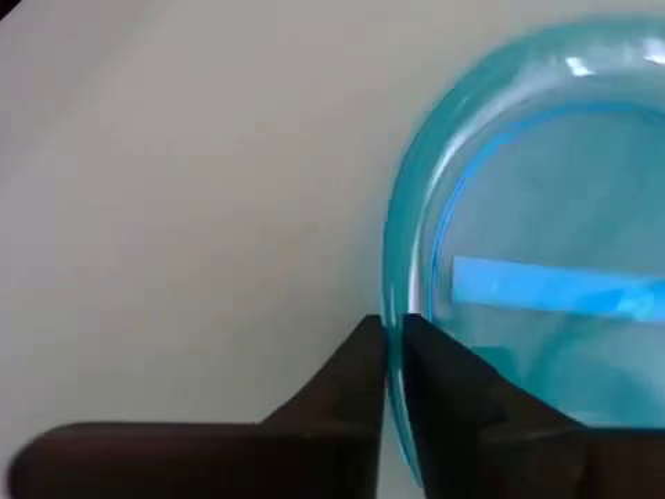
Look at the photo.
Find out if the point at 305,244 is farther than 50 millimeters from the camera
Yes.
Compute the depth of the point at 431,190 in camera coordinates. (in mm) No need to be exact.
118
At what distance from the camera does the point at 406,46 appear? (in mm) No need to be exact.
123
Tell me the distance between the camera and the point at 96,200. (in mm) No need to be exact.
112
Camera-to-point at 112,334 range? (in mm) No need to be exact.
109
